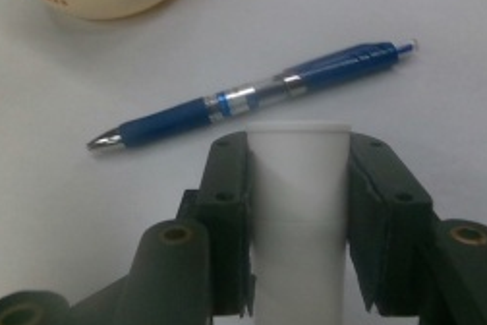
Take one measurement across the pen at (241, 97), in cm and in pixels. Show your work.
True span ≈ 14.8 cm
Endpoints: (87, 147), (412, 44)
Span in pixels = √((412 − 87)² + (147 − 44)²) = 341 px
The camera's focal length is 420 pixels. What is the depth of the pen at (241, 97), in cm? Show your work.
Distance from the camera = focal length × true span / span in pixels = 420 × 14.8 / 341 = 18.2 cm
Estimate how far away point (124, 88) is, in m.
0.201
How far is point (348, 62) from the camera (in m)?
0.182
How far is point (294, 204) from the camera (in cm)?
9.1
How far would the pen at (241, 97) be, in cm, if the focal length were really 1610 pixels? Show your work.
Distance from the camera = focal length × true span / span in pixels = 1610 × 14.8 / 341 = 69.9 cm
